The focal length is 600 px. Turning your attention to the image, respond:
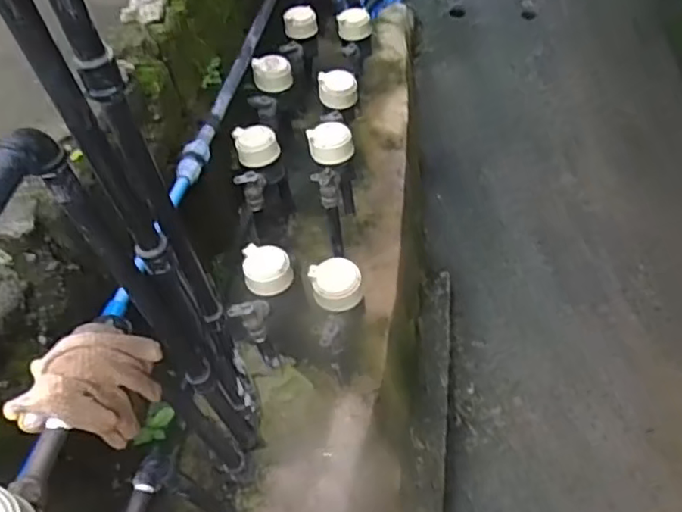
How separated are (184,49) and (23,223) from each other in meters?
0.508

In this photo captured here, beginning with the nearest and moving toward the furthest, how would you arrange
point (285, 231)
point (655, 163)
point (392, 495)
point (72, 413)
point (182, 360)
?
point (72, 413), point (182, 360), point (392, 495), point (285, 231), point (655, 163)

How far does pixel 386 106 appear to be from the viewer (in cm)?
177.5

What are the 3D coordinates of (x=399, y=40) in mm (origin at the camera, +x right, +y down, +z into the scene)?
(196, -721, 2004)

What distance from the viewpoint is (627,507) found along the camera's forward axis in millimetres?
1333

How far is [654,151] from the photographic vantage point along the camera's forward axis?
6.613 ft

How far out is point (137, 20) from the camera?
3.511 feet

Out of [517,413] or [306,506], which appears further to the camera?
[517,413]

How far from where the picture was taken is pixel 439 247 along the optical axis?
1767mm

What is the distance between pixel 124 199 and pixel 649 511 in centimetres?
130.8

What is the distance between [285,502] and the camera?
104.4 cm

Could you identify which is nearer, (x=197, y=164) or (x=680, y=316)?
(x=197, y=164)

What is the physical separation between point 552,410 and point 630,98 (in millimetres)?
1310

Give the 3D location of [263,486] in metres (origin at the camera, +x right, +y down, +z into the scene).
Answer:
(-0.136, 0.404, 1.054)

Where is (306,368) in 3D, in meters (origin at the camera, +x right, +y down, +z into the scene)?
(-0.067, 0.223, 1.194)

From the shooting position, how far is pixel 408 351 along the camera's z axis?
54.23 inches

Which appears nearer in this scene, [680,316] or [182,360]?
[182,360]

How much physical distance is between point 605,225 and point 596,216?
41 millimetres

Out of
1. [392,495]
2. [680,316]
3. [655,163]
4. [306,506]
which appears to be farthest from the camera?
[655,163]

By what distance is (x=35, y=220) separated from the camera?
0.768m

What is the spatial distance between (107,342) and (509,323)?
1216mm

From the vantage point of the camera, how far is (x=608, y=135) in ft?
6.841

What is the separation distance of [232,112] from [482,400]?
93.8 cm
